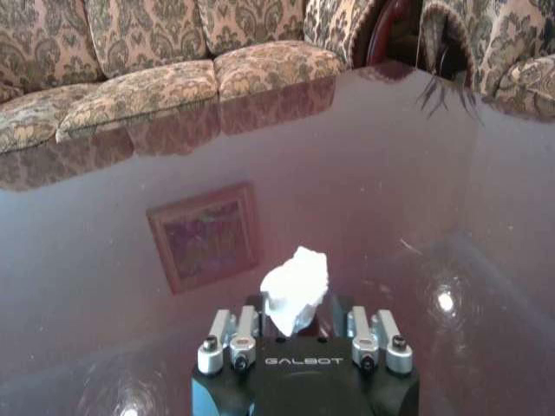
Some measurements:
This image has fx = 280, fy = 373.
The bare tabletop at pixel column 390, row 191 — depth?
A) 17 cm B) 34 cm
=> B
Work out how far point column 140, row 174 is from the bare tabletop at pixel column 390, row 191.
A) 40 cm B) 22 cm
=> A
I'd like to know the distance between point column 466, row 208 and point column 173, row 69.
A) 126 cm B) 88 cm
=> A
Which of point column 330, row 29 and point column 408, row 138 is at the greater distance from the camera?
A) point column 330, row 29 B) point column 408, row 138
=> A
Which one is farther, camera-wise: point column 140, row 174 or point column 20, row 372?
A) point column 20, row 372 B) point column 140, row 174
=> B
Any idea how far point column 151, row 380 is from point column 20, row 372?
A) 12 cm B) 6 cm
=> A
